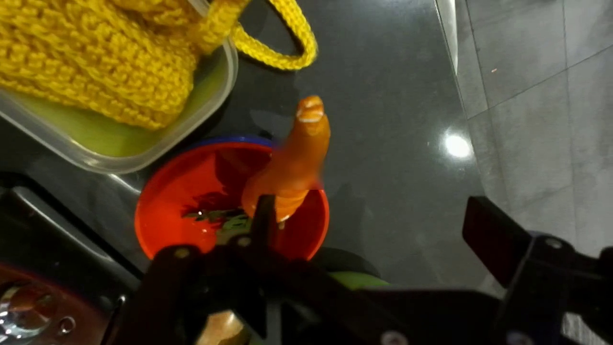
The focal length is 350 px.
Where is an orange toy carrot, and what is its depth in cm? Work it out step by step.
Pixel: (286, 178)
Edges: (275, 150), (317, 179)
Size in pixels = sqrt((317 - 275)^2 + (179 - 150)^2) = 51 px
Physical size ≈ 2.8 cm
Distance = focal length * physical size / size in pixels = 350 * 2.8 / 51 = 19.2 cm
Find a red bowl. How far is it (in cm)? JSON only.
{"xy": [198, 182], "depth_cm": 29.0}
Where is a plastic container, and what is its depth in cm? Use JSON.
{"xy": [107, 146], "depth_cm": 21.3}
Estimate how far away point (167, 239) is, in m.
0.284
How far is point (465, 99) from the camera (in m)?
1.348
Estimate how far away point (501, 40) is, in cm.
123.6
